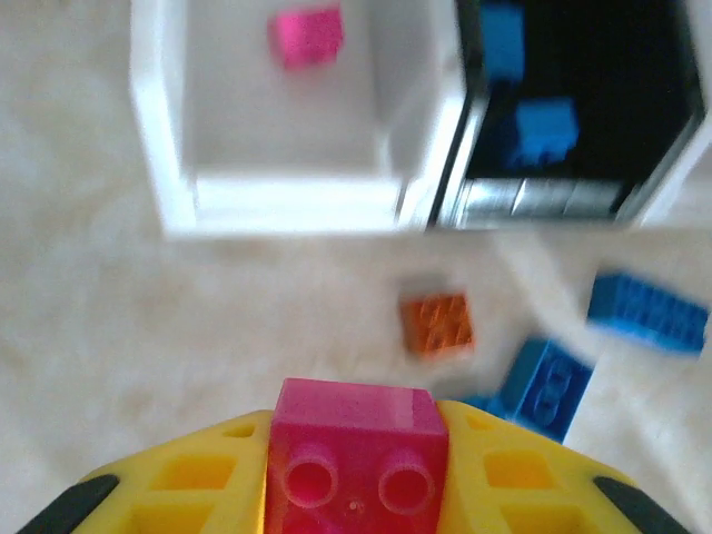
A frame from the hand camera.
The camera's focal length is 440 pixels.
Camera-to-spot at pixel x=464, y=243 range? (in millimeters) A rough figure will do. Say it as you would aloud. Two hundred fifty millimetres
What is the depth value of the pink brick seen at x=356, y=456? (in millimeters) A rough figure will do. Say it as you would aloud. Seventy-two millimetres
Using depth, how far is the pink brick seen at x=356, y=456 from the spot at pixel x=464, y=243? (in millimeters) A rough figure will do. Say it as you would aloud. One hundred ninety-five millimetres
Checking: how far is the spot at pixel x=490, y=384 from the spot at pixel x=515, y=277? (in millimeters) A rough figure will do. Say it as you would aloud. Sixty-three millimetres
